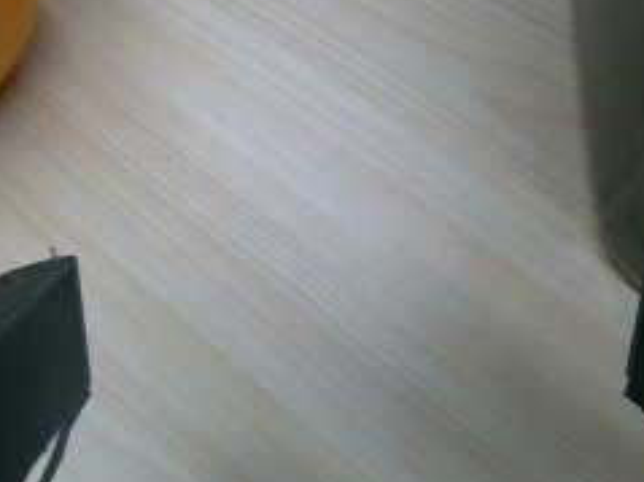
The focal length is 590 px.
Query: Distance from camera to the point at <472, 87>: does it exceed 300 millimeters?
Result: Nope.
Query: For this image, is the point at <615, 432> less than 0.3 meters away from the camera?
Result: Yep.
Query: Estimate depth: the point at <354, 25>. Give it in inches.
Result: It's 9.3 inches away.
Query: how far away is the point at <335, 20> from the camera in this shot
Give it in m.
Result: That's 0.236 meters.
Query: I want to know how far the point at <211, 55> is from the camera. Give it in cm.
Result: Looks like 22.3 centimeters.
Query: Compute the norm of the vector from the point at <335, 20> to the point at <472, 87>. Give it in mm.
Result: Just about 61 millimeters.
